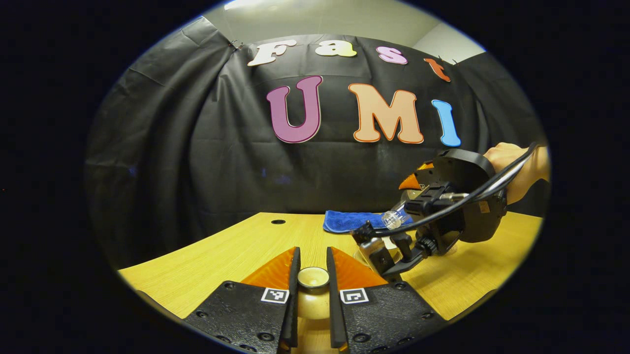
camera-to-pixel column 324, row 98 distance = 593 mm.
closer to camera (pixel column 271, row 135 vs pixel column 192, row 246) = Pixel column 192, row 246.
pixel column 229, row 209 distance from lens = 616 mm.
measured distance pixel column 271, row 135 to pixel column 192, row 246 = 573 mm.
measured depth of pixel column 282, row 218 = 616 mm.
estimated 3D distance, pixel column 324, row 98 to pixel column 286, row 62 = 357 mm.
